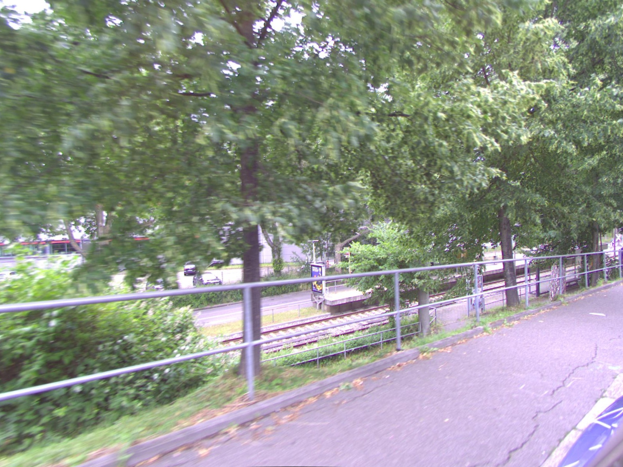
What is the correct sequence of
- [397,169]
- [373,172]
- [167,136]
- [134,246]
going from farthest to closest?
[373,172], [397,169], [167,136], [134,246]

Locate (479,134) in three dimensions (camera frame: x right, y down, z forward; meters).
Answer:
(1.59, -0.90, 3.72)

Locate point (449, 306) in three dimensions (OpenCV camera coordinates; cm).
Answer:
(1026, 524, 2939)

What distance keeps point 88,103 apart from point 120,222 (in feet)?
3.31

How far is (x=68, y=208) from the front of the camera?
2561mm

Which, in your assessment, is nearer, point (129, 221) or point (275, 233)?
point (275, 233)

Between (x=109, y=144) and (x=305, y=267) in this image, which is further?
(x=305, y=267)

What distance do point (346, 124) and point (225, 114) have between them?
30.5 inches

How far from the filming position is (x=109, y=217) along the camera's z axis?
115 inches

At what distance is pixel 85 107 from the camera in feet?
8.63

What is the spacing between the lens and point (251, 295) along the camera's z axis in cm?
3357

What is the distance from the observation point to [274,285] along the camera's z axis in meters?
34.8

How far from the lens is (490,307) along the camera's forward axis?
23.8m

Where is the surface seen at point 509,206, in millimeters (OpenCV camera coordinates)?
(3899, -519, 7802)

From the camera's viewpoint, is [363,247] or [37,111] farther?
[363,247]

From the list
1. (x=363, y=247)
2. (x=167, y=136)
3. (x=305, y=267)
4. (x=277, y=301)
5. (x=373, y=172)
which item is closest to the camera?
(x=167, y=136)

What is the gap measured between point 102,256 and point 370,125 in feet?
7.44

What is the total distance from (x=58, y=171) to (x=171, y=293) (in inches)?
261

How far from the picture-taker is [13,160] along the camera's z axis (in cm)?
258

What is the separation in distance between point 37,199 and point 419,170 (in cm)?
373

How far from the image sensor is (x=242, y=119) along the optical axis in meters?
2.64

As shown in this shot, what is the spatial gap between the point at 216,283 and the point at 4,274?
32105 millimetres

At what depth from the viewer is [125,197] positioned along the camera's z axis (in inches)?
127
